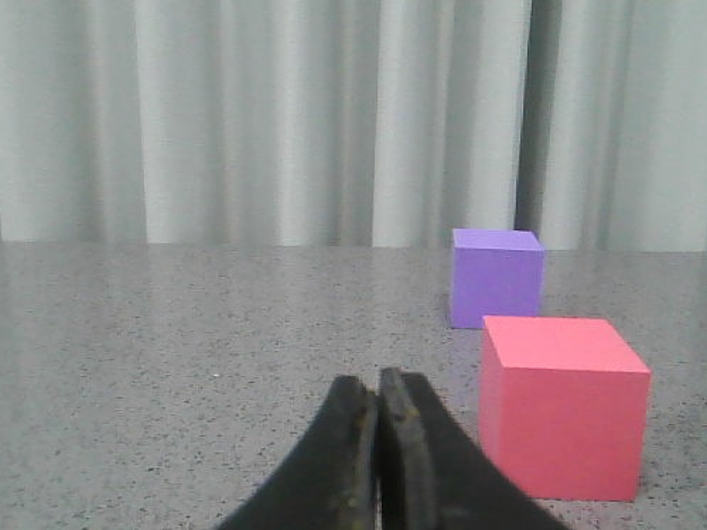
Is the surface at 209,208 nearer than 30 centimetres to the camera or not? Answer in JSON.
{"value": false}
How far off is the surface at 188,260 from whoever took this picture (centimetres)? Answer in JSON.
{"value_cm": 66.3}
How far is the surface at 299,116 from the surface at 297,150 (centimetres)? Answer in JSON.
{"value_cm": 3.3}
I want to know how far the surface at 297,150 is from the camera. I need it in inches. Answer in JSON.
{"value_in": 27.3}
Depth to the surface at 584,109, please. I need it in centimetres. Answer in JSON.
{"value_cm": 68.7}
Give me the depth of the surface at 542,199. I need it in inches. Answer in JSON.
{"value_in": 28.4}
